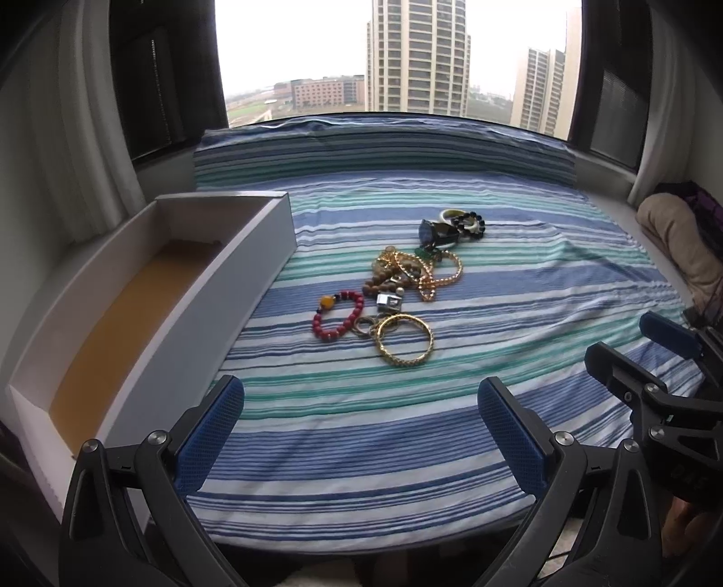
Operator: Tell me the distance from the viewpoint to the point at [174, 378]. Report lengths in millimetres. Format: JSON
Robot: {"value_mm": 220}
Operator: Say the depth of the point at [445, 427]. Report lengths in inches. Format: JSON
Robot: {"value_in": 9.6}
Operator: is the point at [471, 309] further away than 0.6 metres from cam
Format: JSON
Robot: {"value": false}
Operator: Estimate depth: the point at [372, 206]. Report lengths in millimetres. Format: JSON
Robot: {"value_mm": 538}
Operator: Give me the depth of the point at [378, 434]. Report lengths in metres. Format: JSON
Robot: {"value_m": 0.244}
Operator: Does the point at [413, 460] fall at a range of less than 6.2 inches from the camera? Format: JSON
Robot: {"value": false}
